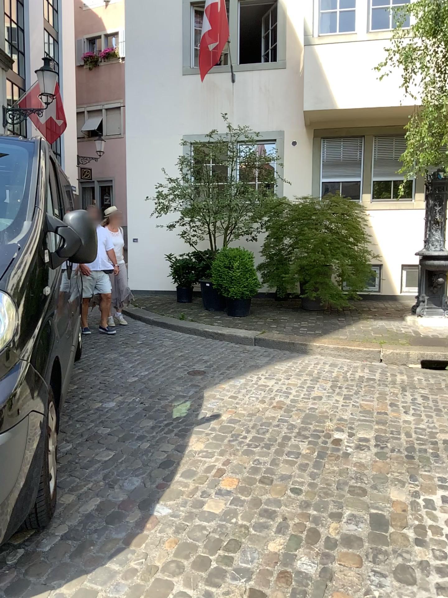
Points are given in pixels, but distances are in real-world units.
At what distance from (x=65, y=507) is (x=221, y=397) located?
1889 millimetres

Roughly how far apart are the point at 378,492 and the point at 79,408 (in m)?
2.23

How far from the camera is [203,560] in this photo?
203 centimetres

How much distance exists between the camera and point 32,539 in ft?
7.11

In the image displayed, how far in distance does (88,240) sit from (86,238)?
2 cm

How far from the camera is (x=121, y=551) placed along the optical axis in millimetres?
2092

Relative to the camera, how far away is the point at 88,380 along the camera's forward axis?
14.6 feet

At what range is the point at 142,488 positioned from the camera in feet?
8.55

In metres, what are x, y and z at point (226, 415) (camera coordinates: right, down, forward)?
(0.01, 0.88, 3.70)

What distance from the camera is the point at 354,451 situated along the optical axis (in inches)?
122

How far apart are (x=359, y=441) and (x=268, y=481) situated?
2.78 ft

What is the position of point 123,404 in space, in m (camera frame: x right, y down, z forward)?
(-0.79, 0.83, 3.88)

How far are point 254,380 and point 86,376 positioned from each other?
1563 mm

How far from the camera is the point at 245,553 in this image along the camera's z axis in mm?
2084

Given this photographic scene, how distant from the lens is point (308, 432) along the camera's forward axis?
3.40 m

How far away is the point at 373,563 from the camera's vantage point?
2.04 meters

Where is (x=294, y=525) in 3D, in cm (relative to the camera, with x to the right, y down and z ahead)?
(32, 106, 230)
